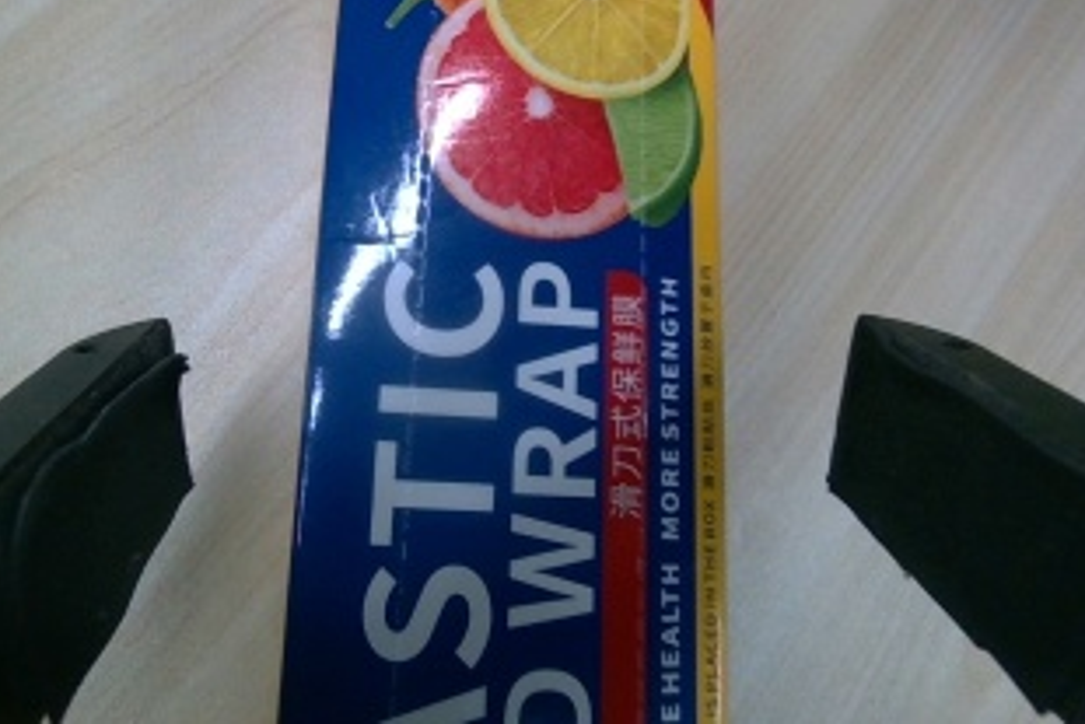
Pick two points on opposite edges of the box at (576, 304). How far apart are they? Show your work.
Real size ≈ 4.9 cm
Endpoints: (316, 304), (719, 304)
Apparent size = 719 − 316 = 403 px
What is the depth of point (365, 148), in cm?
9.2
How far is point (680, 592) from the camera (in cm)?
8.6
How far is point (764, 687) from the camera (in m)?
0.14
